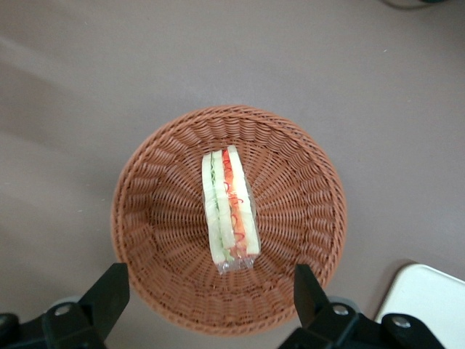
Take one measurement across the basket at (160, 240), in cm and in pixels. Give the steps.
Actual span ≈ 28.9 cm
Opposite edges: (145, 300), (311, 138)
Span in the image = √((311 − 145)² + (300 − 138)²) = 232 px
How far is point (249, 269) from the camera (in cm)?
39.1
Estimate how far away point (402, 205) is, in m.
0.415
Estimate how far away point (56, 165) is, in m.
0.386
